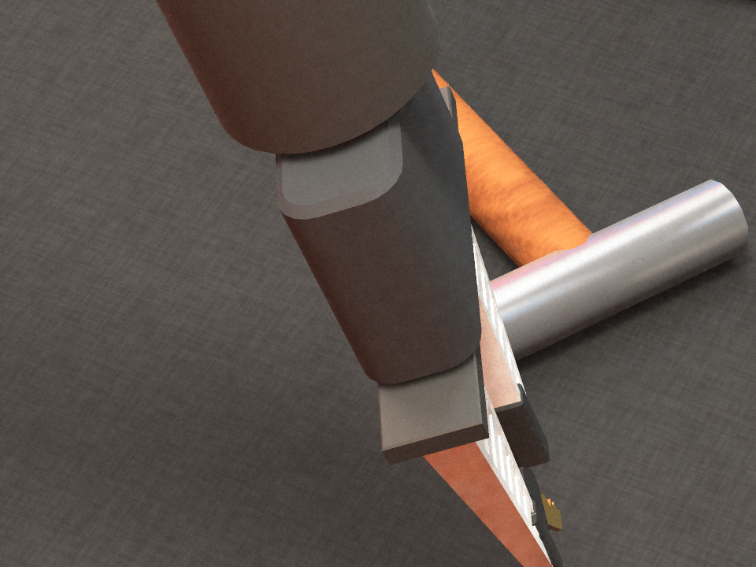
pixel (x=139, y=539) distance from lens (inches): 32
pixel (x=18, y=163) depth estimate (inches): 37
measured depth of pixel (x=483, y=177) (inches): 35
